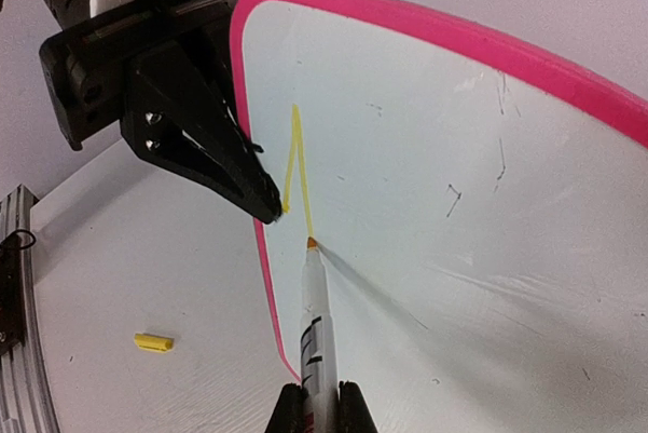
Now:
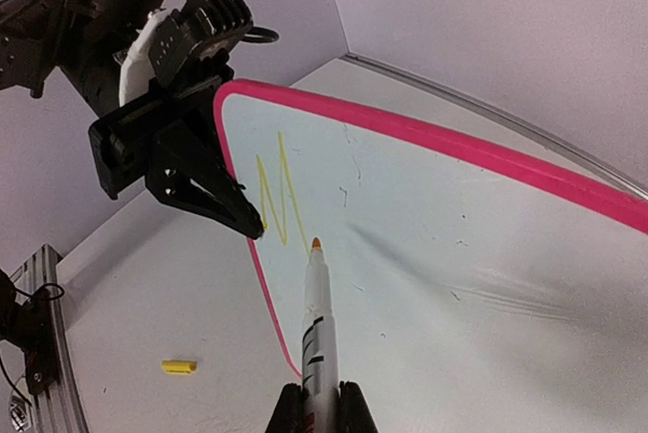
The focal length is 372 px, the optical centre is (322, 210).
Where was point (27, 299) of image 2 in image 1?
out of view
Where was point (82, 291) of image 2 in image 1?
[55, 240]
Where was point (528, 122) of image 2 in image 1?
hidden
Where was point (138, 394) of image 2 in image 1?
[107, 368]
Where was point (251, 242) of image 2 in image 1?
[259, 225]
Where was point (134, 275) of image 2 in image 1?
[111, 228]
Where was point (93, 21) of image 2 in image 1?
out of view
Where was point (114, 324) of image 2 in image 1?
[86, 283]
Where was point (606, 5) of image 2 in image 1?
out of view
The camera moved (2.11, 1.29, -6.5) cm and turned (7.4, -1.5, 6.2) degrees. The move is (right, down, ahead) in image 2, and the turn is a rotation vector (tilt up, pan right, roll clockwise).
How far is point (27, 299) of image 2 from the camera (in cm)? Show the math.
Same point in image 1: out of view, so can't triangulate
Estimated depth ≈ 50.4 cm
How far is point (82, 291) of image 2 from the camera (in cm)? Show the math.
Same point in image 1: (55, 240)
Lens distortion: too large to triangulate
Estimated depth ≈ 51.7 cm
